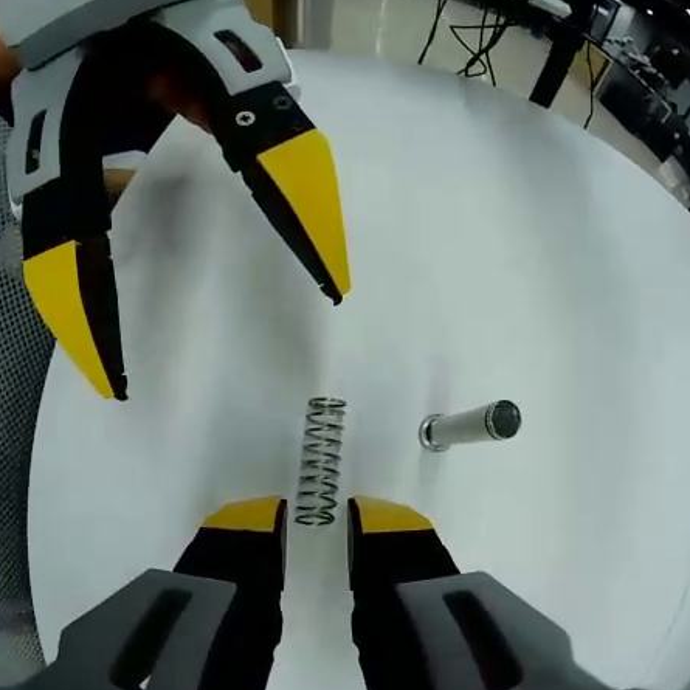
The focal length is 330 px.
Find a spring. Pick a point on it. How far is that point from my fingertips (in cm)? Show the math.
Where the fingertips would meet: pixel (315, 508), depth ≈ 12.5 cm
Spring: pixel (326, 413), depth ≈ 13.1 cm
Ahead = object depth - fingertip depth = 13.1 - 12.5 = 0.6 cm
Right of the fingertips ≈ 0.4 cm
Down from the fingertips ≈ -4.0 cm
Straight-line distance = √(ahead² + right² + down²) = √(0.6² + 0.4² + (-4.0)²) = 4.1 cm
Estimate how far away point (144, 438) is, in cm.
13.3
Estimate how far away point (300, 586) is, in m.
0.113
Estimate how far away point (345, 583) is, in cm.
11.3
